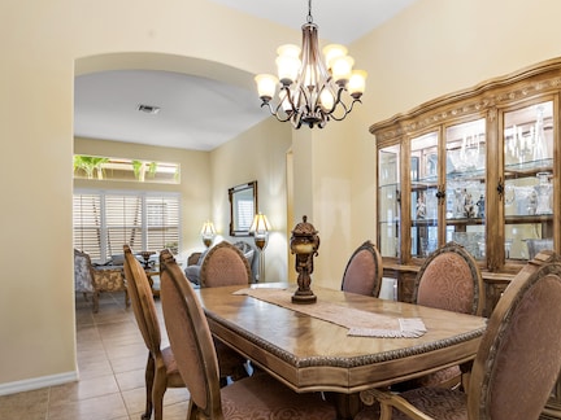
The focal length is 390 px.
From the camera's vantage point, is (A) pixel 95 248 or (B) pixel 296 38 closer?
(B) pixel 296 38

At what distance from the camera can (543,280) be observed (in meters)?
1.02

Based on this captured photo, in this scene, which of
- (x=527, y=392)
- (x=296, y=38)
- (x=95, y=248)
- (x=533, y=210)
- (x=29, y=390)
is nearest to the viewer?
(x=527, y=392)

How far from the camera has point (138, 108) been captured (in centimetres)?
627

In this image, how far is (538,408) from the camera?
1.10 meters

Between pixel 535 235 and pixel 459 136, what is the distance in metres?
0.89

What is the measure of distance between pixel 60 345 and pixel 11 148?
5.01 ft

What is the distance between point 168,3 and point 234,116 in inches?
119

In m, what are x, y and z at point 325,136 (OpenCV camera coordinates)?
(0.49, -0.78, 4.18)

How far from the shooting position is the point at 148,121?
6926 mm

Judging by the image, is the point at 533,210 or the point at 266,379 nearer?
the point at 266,379

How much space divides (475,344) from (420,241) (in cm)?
162

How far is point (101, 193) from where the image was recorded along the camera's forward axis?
8.38m

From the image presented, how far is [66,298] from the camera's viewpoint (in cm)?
316

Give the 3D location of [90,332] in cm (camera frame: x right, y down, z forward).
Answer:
(-220, 144, 465)

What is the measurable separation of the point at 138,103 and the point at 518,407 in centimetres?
611

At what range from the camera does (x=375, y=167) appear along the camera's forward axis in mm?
3697

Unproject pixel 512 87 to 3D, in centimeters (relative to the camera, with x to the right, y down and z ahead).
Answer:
(145, -76, 237)

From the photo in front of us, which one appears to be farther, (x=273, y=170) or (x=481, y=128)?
(x=273, y=170)

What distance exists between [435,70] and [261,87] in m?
1.71

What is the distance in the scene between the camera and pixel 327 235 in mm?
4131

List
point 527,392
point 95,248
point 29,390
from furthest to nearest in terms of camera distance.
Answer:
1. point 95,248
2. point 29,390
3. point 527,392

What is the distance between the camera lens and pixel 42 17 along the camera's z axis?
317 cm
